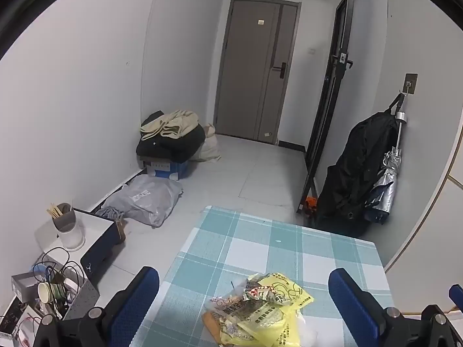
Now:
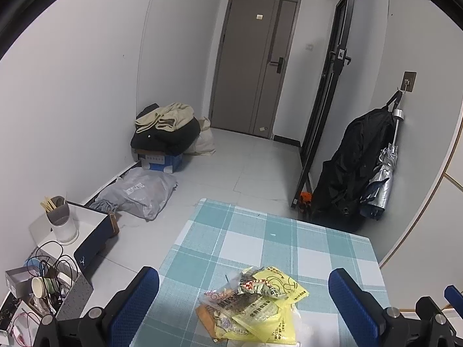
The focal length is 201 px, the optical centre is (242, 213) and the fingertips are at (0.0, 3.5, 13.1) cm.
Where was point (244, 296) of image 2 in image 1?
[249, 303]
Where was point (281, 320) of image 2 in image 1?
[286, 326]
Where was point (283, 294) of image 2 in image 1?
[288, 299]
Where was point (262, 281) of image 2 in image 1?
[267, 288]
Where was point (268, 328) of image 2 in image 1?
[273, 334]
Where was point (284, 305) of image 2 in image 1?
[288, 311]
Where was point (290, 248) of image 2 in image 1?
[296, 255]
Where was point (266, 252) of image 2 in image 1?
[271, 259]
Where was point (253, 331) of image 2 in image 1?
[258, 337]
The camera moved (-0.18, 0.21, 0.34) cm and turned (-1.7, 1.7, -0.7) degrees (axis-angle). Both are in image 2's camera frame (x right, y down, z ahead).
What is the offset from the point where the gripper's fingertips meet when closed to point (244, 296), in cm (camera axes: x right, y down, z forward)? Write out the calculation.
Match in image 1: (249, 303)
Lens distortion: small
Corrected for the turn = (249, 303) rotated by (1.7, -1.7, 0.7) degrees = (242, 296)
Parallax in x = 242 − 244 = -2 px, too small to triangulate
Estimated depth ≈ 22.6 cm
Right of the camera ≈ 0.2 cm
Down from the camera ≈ 9.9 cm
From the fingertips = (right, down, depth) − fingertips = (0.2, 9.9, 22.6) − (0.0, 3.5, 13.1) = (0.2, 6.4, 9.5) cm
If I closed now, would that point be between the fingertips? no
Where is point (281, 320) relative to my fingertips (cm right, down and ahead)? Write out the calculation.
Match in image 1: (286, 326)
Lens distortion: too large to triangulate
Estimated depth ≈ 19.5 cm
Right of the camera ≈ 4.3 cm
Down from the camera ≈ 11.7 cm
From the fingertips = (right, down, depth) − fingertips = (4.3, 11.7, 19.5) − (0.0, 3.5, 13.1) = (4.3, 8.2, 6.4) cm
If I closed now, would that point be between the fingertips? no
